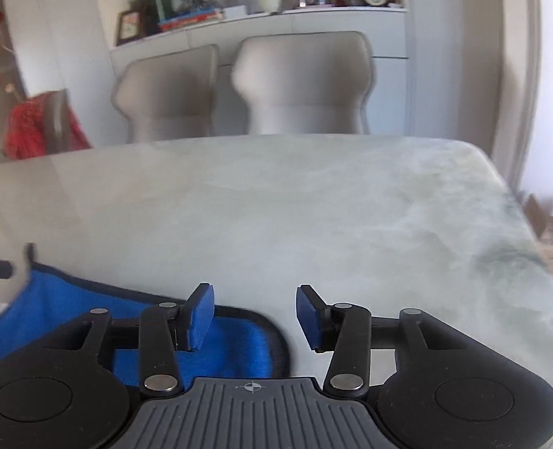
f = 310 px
quick q: pixel (450, 279) under 40 cm from the cam?
yep
please estimate depth for pixel (515, 170)
88.4 cm
Need to know the nearer one: pixel (273, 32) or pixel (380, 171).
pixel (380, 171)
What's the distance from my viewpoint to pixel (397, 25)?
89.8 cm
Distance of pixel (489, 310) from the lens?
19.9 cm
how far between pixel (515, 170) and pixel (293, 107)
84.4 cm
How far is pixel (293, 107) from where the picture was taken?
99.7 cm
